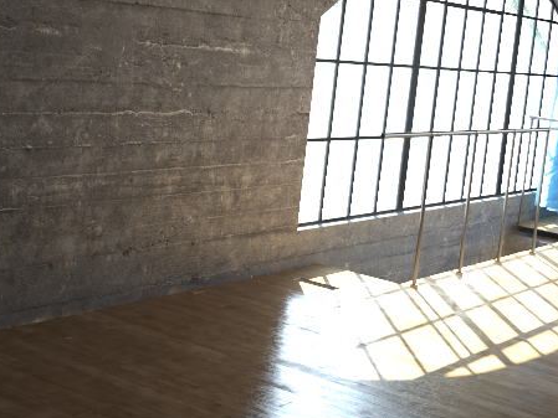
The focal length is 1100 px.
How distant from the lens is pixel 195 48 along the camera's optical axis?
5009 mm

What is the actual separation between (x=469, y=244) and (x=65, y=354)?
4.34m

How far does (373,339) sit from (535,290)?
1.68 meters

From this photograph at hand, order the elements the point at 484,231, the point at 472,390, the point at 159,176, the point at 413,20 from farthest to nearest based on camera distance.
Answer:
the point at 413,20 > the point at 484,231 > the point at 159,176 > the point at 472,390

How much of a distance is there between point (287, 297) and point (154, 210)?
2.77ft

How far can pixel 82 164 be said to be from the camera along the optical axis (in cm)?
455

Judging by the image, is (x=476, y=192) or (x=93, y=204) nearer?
(x=93, y=204)

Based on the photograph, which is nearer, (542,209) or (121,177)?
(121,177)

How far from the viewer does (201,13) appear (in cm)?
500

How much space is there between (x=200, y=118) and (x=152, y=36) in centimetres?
54

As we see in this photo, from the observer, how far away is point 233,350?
14.6 feet

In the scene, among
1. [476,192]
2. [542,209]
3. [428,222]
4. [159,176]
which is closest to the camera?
[159,176]

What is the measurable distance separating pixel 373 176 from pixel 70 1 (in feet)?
55.6

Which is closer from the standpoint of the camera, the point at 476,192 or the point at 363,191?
the point at 363,191

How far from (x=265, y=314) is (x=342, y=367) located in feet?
2.43

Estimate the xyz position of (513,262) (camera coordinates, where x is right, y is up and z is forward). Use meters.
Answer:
(1.46, -0.33, 6.93)

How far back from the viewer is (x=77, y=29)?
437cm

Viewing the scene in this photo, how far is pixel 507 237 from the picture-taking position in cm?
842

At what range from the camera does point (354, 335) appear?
4860 millimetres

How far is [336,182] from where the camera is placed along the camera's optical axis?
2103cm

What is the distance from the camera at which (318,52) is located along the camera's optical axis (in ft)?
101

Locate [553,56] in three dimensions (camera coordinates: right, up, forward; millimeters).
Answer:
(6964, 3887, 27850)

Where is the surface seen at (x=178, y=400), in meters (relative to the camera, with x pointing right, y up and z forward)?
(-0.34, -0.65, 3.80)
